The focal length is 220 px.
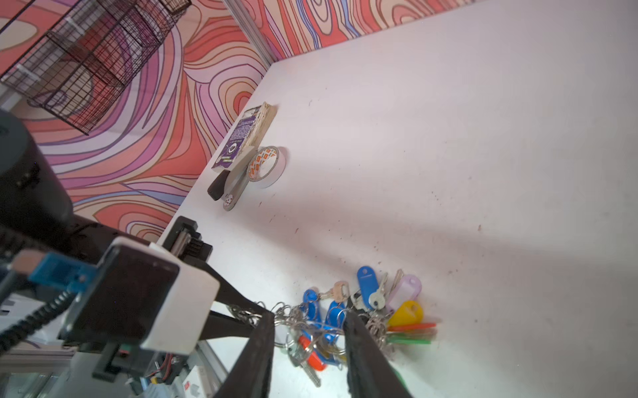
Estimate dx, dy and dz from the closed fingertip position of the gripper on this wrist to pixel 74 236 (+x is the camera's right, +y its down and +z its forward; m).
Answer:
(-0.162, -0.025, 0.062)

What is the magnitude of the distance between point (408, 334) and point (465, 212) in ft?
0.471

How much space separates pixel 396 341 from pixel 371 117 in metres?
0.332

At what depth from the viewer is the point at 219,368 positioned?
1.084ft

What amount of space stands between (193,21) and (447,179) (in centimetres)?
76.8

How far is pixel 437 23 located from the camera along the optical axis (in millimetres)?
441

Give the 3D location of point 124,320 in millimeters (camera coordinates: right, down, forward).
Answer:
(-66, 42, 82)

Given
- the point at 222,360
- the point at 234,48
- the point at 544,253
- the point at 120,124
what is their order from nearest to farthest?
1. the point at 544,253
2. the point at 222,360
3. the point at 120,124
4. the point at 234,48

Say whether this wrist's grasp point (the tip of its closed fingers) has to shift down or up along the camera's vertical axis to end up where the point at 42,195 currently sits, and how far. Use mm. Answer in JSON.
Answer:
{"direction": "up", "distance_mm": 52}

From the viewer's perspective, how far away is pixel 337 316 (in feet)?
0.898

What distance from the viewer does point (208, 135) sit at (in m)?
0.727

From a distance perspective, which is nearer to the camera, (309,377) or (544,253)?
(544,253)

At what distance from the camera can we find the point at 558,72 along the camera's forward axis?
0.910 ft

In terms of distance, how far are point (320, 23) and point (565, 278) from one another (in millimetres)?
713

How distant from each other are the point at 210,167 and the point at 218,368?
1.589ft

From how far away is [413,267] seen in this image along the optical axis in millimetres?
259

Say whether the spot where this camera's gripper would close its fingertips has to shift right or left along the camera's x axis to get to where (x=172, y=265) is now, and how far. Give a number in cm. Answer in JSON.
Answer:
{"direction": "left", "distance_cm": 5.5}

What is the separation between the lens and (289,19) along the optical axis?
671 mm

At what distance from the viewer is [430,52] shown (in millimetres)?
411

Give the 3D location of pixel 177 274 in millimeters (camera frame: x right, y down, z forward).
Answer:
(-55, 31, 95)

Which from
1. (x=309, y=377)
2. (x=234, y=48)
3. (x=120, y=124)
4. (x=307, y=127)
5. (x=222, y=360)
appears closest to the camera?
(x=309, y=377)

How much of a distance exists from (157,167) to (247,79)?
0.406m

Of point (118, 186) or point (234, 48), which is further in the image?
point (234, 48)

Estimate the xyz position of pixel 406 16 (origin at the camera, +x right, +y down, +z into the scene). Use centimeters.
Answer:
(23.3, -39.3, 51.4)

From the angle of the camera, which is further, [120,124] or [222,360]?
[120,124]

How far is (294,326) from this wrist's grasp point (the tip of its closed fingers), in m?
0.194

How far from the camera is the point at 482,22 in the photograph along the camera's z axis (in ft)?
1.248
